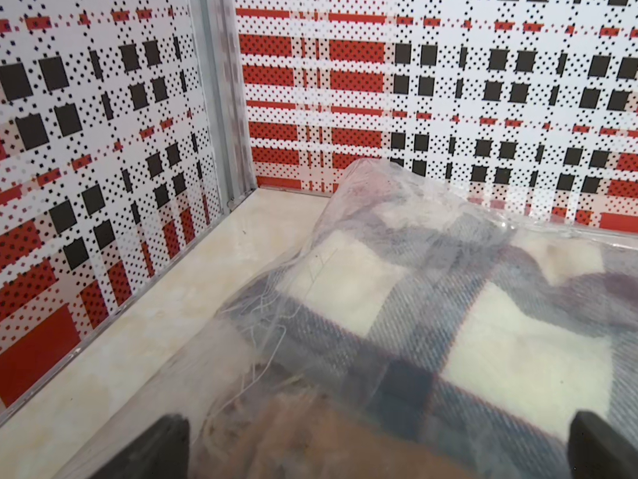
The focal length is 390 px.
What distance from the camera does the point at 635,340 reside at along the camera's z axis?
201 mm

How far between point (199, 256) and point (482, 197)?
36.2 cm

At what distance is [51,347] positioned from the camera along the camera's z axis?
35.4 centimetres

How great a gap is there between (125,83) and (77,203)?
113 millimetres

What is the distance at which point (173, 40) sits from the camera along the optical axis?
0.427 meters

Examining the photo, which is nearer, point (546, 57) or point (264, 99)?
point (546, 57)

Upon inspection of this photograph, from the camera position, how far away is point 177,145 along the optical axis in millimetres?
455

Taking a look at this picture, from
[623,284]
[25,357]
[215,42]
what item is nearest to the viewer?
[623,284]

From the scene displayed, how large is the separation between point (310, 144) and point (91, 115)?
0.860 feet

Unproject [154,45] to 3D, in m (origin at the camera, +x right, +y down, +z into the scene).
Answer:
(-0.161, -0.183, 0.407)

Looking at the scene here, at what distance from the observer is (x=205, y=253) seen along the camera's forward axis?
0.463m

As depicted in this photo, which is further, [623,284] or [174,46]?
[174,46]

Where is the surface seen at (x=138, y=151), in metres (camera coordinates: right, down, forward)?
(-0.172, -0.082, 0.408)

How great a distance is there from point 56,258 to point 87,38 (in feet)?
0.551

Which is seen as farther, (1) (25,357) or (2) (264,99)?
(2) (264,99)

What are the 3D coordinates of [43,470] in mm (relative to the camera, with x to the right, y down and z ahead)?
(-166, 132, 278)

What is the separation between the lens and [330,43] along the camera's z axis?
467 millimetres

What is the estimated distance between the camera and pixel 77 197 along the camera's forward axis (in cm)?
35.4

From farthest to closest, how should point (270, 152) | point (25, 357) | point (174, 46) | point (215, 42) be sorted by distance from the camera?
point (270, 152) > point (215, 42) > point (174, 46) > point (25, 357)

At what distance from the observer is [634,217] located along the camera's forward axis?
0.454 metres

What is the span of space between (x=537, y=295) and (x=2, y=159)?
0.367m

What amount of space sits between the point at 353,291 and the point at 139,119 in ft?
0.926

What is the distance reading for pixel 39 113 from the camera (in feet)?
1.040
